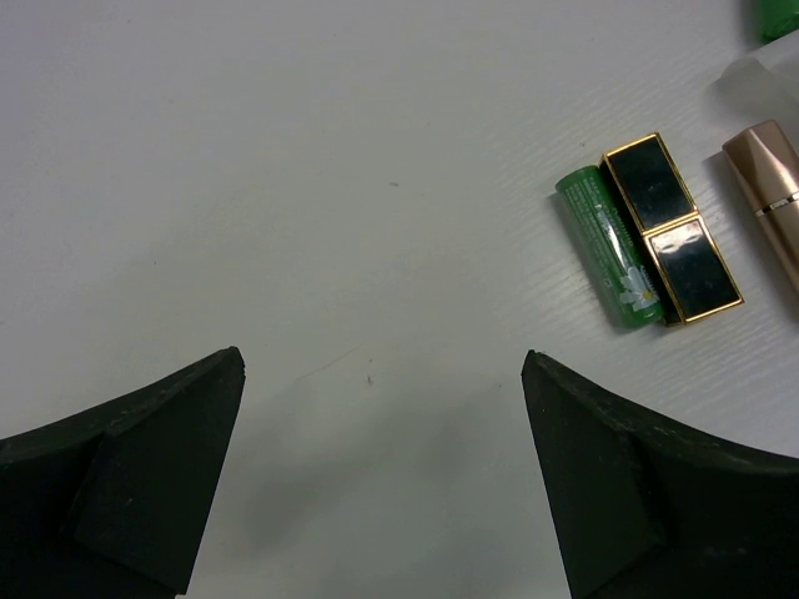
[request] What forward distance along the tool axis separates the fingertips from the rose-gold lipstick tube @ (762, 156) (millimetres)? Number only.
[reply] 78
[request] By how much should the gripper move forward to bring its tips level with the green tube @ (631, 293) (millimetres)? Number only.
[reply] 42
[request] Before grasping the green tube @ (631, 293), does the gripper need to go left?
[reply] no
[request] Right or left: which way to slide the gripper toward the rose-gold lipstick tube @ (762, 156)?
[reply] right
